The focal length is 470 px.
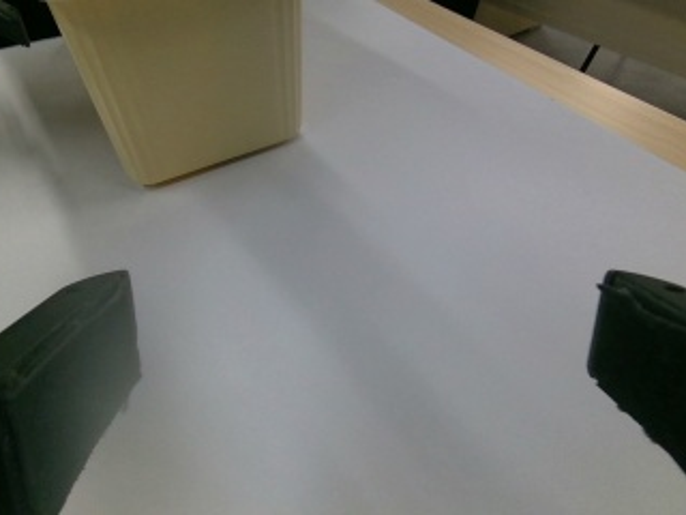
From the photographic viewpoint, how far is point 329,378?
0.231 meters

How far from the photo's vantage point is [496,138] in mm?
367

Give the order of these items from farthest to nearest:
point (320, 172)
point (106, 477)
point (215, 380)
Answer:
point (320, 172) > point (215, 380) > point (106, 477)

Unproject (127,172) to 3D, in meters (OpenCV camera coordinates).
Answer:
(-0.162, -0.063, 0.340)

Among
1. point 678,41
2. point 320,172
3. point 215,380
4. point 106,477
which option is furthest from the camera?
point 678,41

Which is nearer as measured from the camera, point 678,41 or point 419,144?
point 419,144

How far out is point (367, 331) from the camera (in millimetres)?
250

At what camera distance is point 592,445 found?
0.211 metres

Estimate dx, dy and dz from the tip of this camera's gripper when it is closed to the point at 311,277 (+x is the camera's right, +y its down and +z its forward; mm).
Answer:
(-21, 4, 162)

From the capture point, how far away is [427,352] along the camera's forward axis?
0.241m

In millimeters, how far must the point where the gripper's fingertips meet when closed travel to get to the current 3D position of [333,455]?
123

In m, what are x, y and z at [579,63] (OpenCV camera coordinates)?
(0.909, -0.747, 1.834)

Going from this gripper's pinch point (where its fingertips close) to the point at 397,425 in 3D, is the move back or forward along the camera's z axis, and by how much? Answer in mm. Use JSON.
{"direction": "forward", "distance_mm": 103}

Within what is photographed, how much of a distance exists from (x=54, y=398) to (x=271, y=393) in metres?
0.172

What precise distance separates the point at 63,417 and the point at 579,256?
0.289 meters

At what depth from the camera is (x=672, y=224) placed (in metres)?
0.306

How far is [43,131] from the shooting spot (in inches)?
14.92

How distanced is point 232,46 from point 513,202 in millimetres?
207

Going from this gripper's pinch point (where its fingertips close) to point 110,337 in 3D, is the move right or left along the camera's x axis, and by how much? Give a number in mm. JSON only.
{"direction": "left", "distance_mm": 41}

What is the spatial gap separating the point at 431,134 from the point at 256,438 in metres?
0.265

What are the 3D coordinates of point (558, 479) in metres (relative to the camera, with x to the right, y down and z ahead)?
(0.091, 0.094, 0.201)

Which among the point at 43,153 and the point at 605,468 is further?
the point at 43,153

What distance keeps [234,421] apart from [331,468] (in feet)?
0.165

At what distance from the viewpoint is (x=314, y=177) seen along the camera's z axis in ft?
1.103

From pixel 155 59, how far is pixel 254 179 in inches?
4.04

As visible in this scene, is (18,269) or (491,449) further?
(18,269)

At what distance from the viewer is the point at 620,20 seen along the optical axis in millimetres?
1249
